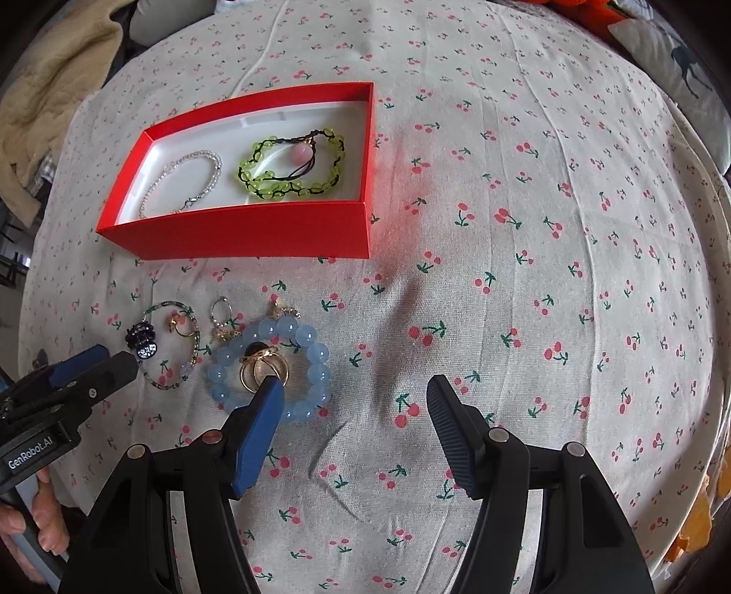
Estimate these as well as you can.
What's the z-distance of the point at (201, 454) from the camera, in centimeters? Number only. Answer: 6.3
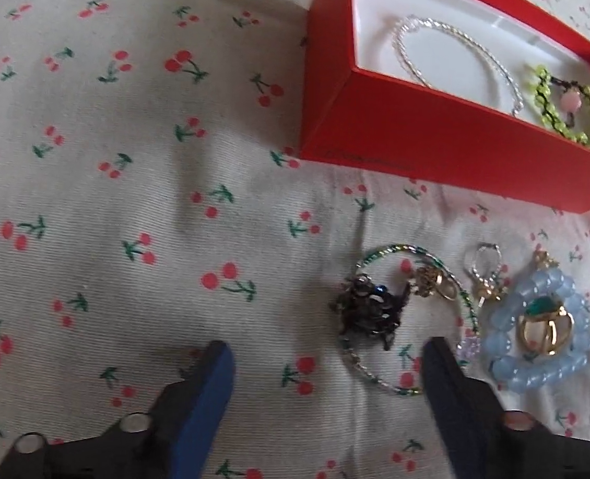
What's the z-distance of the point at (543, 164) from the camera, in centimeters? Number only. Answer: 13.9
